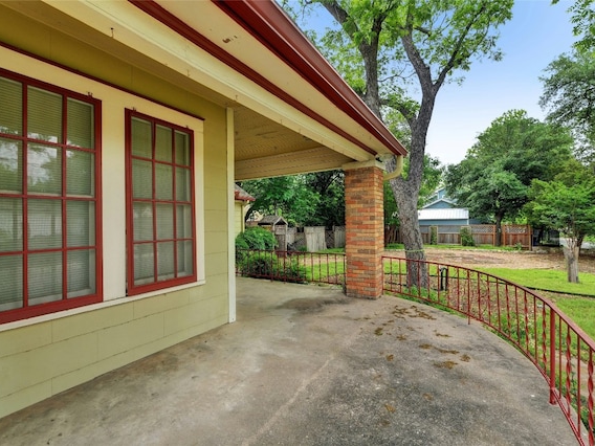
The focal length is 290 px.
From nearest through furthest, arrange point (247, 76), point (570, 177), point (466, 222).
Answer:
point (247, 76), point (570, 177), point (466, 222)

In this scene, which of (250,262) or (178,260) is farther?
(250,262)

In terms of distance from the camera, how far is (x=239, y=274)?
7.15 m

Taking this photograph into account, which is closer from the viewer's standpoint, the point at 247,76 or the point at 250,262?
the point at 247,76

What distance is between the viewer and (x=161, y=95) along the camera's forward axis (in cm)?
283

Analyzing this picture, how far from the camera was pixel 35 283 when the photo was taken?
6.54 ft

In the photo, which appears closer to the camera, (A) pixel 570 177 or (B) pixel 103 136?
(B) pixel 103 136

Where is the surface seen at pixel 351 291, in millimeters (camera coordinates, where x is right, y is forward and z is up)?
(925, 4975, -1172)

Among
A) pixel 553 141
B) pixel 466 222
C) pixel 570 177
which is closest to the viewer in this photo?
pixel 570 177

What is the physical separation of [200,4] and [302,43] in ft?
2.55

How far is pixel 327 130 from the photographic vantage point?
3506 millimetres

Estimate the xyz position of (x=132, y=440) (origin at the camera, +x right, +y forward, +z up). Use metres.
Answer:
(-0.93, 1.63, -1.23)

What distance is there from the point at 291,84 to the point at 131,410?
2686mm

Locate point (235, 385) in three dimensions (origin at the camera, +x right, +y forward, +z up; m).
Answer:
(-0.47, 2.20, -1.24)

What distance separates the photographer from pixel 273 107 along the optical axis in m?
2.66

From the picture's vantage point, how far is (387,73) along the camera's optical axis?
863 centimetres

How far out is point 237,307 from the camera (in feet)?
14.2

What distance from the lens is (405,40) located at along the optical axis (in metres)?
6.59

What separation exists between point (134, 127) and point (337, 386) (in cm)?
280

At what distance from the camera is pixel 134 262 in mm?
2574

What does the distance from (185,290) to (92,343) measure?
0.91m

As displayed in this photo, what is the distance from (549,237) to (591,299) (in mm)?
15879

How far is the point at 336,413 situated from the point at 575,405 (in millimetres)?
2339
